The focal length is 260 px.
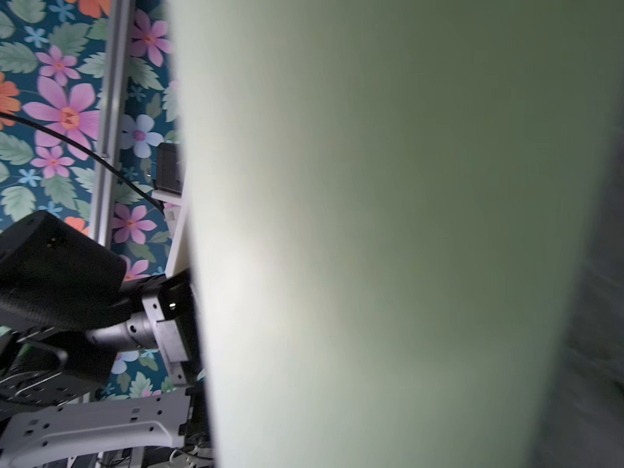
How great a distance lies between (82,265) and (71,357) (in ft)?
0.213

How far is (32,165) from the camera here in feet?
1.938

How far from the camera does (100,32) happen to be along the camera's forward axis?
57.8 cm

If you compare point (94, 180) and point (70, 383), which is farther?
point (94, 180)

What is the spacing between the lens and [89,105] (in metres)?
0.596

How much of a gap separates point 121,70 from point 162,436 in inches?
24.80

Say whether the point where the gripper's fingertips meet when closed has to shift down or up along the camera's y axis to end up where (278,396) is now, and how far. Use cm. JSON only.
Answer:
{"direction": "up", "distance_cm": 1.9}

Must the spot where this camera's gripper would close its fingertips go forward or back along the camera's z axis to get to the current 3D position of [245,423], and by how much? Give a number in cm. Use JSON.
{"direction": "back", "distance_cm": 3.7}

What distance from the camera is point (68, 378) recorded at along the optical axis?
0.201 m

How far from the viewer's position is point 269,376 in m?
0.051

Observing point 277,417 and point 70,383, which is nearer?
point 277,417

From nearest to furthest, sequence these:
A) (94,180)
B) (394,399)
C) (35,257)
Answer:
(394,399), (35,257), (94,180)

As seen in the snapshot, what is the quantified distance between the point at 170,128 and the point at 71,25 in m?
0.228

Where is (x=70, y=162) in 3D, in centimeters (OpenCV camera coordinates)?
(-51.3, -14.4, 60.7)

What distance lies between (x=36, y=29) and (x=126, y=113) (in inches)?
7.02

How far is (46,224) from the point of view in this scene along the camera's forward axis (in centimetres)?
17.0

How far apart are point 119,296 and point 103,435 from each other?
283 millimetres

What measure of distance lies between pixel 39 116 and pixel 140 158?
0.572ft

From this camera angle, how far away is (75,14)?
55.9 centimetres

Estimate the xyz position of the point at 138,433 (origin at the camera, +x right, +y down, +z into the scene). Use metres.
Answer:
(-0.222, 0.239, 0.367)

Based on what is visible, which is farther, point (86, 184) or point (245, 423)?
point (86, 184)

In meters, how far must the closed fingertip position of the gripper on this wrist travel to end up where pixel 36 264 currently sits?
0.178

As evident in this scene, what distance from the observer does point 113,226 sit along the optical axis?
657 millimetres

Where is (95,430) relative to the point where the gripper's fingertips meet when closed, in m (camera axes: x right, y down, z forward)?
(-0.277, 0.179, 0.263)

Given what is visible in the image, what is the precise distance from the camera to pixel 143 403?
39.7cm

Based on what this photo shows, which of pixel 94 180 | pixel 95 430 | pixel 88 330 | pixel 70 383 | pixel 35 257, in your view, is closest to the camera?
pixel 35 257

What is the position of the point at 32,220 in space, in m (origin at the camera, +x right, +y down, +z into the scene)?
(-0.164, -0.008, 0.172)
